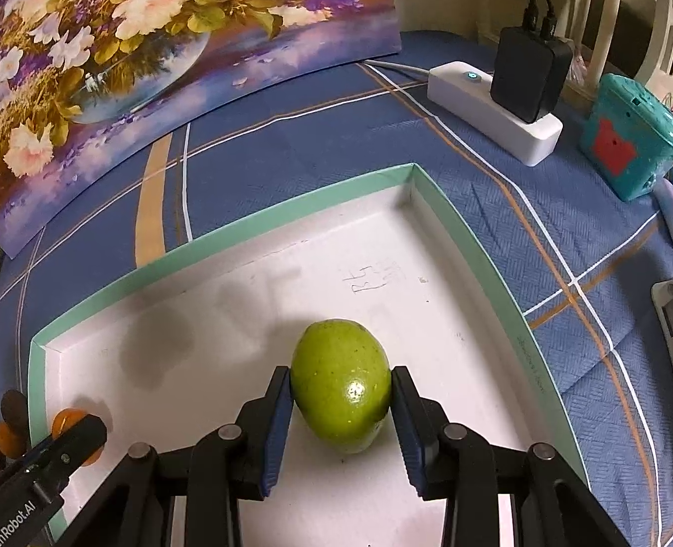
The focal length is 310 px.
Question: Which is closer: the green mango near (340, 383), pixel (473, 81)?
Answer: That would be the green mango near (340, 383).

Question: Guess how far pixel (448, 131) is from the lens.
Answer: That's 21 cm.

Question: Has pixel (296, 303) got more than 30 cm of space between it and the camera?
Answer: no

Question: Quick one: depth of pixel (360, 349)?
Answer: Approximately 10 cm.

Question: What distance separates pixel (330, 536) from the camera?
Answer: I'd estimate 10 cm.

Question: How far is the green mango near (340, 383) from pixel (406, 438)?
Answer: ~3 cm

